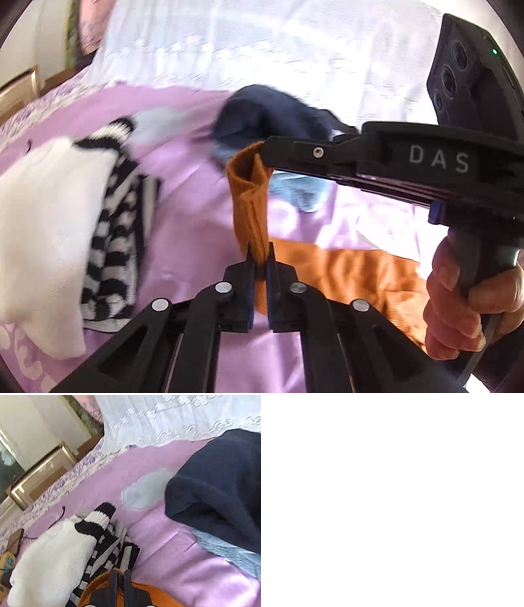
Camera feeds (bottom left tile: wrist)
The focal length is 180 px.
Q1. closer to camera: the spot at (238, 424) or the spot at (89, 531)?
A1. The spot at (89, 531)

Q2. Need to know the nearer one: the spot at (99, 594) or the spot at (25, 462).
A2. The spot at (99, 594)

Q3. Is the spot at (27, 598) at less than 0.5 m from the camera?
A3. Yes

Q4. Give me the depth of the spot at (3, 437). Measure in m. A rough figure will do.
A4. About 1.12 m

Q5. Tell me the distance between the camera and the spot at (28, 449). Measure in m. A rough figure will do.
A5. About 1.25 m

